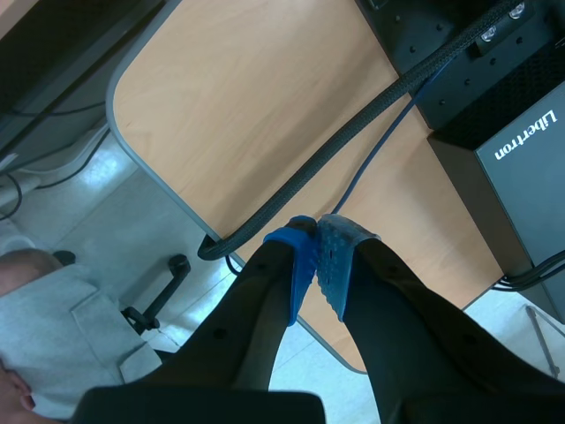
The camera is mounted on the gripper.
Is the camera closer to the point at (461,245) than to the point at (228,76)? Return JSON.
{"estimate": false}
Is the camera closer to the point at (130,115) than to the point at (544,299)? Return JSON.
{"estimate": true}
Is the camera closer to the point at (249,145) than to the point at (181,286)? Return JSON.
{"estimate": true}
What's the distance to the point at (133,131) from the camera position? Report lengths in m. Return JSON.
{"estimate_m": 0.310}
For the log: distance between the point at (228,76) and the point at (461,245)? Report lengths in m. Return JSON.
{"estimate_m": 0.322}
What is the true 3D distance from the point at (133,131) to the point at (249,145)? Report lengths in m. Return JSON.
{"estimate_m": 0.104}
